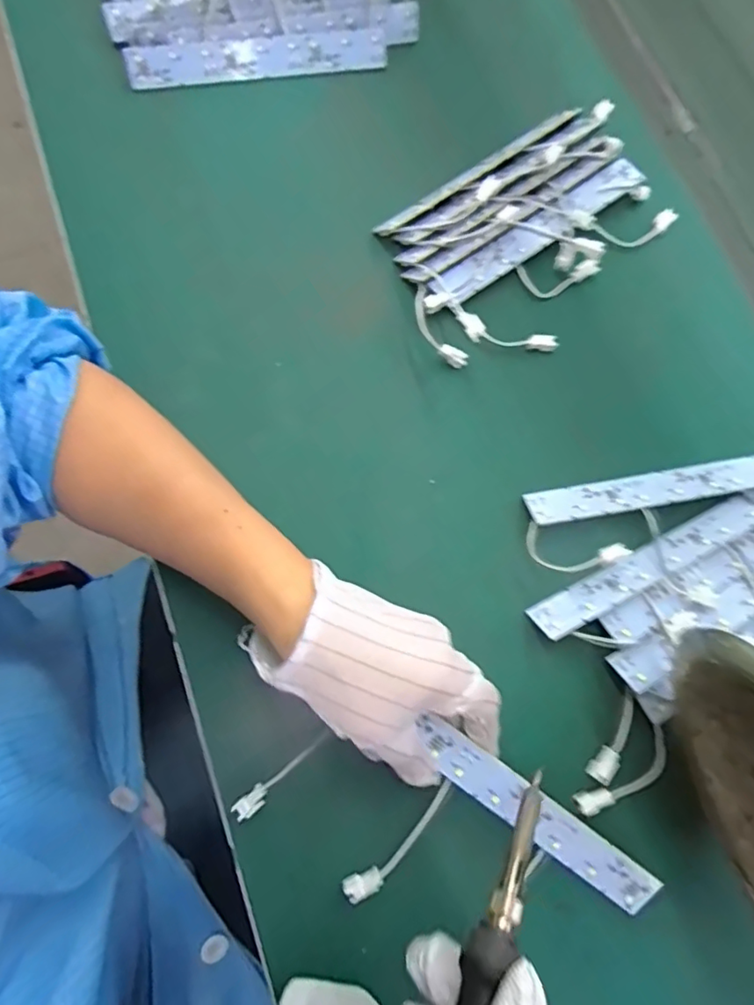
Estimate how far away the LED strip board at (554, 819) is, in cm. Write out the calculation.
Edges: (420, 728), (651, 900)
Actual size ≈ 15.3 cm
Size in pixels = √((651 − 420)² + (900 − 728)²) = 288 px
Focal length ≈ 550 px
Depth = focal length × actual size ÷ size in pixels = 550 × 15.3 ÷ 288 = 29.2 cm
